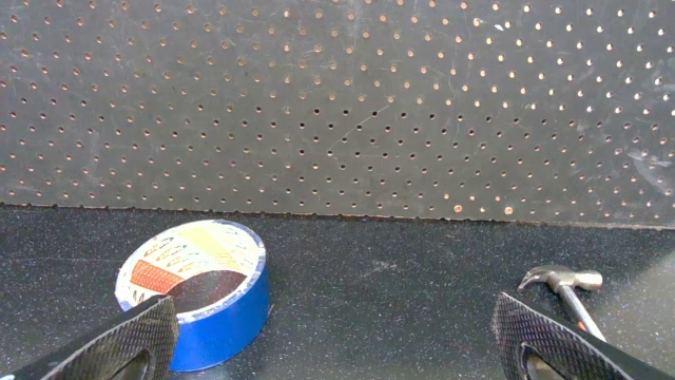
Operator: How far back from the lens is pixel (392, 362)? Measure in inches. Round it.
Robot: 9 in
Operator: What distance is pixel (307, 343) from the camera at? Measure in inches. Round it.
Robot: 9 in
Operator: Which one is less deep in the scene, pixel (215, 223) or pixel (23, 138)?
Robot: Pixel (215, 223)
Operator: Check if pixel (525, 346) is closer to camera than pixel (589, 90). Write 1 for yes and 0 for no.
Robot: 1
Operator: does pixel (617, 226) sit further than 7 in away from the lens
Write 1 for yes and 0 for no.
Robot: 1
Operator: In the actual world, pixel (307, 343) is how far from pixel (392, 362)? Measure in inches. Round it.
Robot: 2 in
